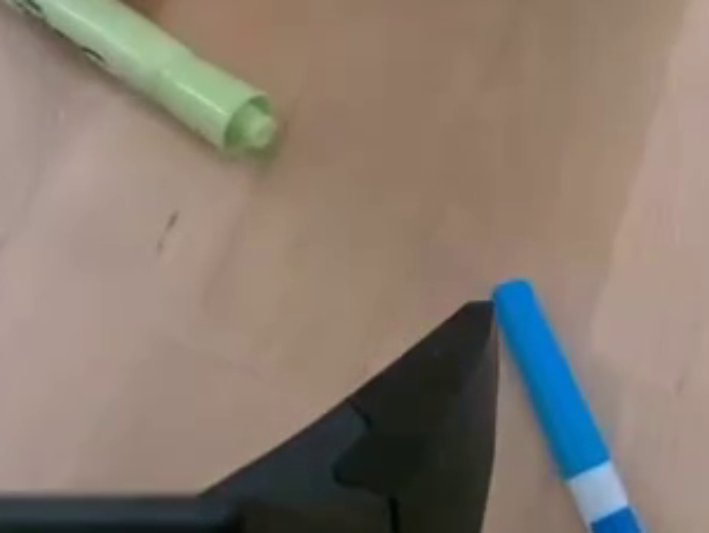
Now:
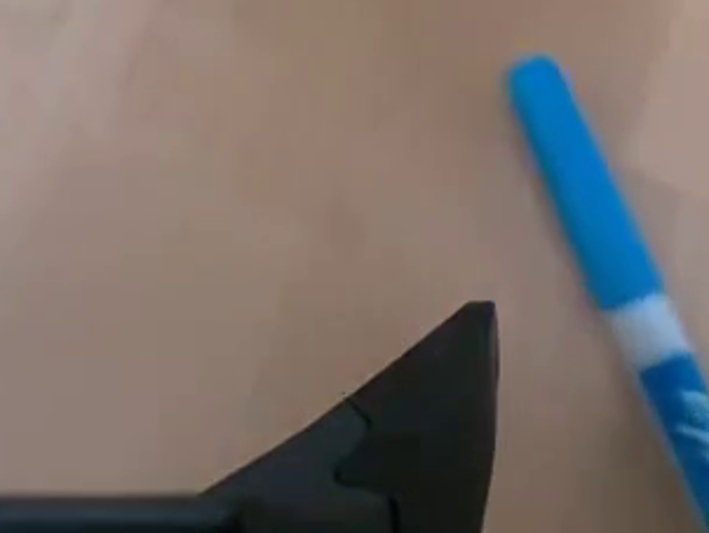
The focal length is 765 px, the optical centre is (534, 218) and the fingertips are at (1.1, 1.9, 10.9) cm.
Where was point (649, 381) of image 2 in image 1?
[598, 532]
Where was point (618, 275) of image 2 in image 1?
[576, 448]
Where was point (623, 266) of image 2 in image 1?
[580, 440]
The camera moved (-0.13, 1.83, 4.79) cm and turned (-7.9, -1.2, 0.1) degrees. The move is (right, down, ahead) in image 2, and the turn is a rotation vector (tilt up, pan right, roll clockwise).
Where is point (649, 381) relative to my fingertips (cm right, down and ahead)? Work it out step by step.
Match in image 1: (598, 532)
Lens distortion: small
With the camera's turn undone = (598, 532) rotated by (7.9, 1.2, -0.1) degrees = (611, 415)
Parallax in x = 611 - 649 = -38 px
Pixels from centre = 611 - 534 = 77 px
Depth = (focal length * move right - pixels from centre * move ahead) / parallax = (765 * (-0.13) - 77 * 4.79) / (-38) = (-99.45 - 368.83) / (-38) = -468.28 / (-38) = 12.3 cm
Right of the camera = (x - centre x) * depth / focal length = (649 - 534) * 12.3 / 765 = 1.8 cm
Down from the camera = (y - centre y) * depth / focal length = (381 - 218) * 12.3 / 765 = 2.6 cm
Offset = (right, down, depth) - fingertips = (1.8, 2.6, 12.3) - (1.1, 1.9, 10.9) = (0.7, 0.7, 1.4) cm
Between the fingers? maybe
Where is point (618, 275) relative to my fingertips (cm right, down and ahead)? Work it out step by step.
Match in image 1: (576, 448)
Lens distortion: small
With the camera's turn undone = (576, 448) rotated by (7.9, 1.2, -0.1) degrees = (591, 337)
Parallax in y = 337 - 275 = 62 px
Pixels from centre = 337 - 218 = 119 px
Depth = (focal length * move down - pixels from centre * move ahead) / parallax = (765 * 1.83 - 119 * 4.79) / 62 = (1399.95 - 570.01) / 62 = 829.94 / 62 = 13.4 cm
Right of the camera = (x - centre x) * depth / focal length = (618 - 534) * 13.4 / 765 = 1.5 cm
Down from the camera = (y - centre y) * depth / focal length = (275 - 218) * 13.4 / 765 = 1.0 cm
Offset = (right, down, depth) - fingertips = (1.5, 1.0, 13.4) - (1.1, 1.9, 10.9) = (0.4, -0.9, 2.5) cm
Between the fingers? no
